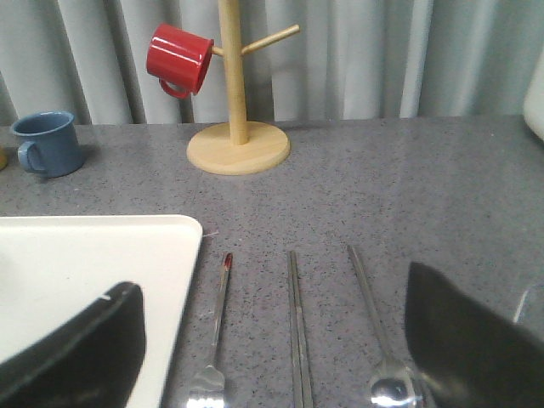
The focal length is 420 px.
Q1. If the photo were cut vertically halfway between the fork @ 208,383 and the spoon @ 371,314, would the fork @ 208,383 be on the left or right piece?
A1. left

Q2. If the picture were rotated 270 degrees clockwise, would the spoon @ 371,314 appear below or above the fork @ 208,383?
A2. above

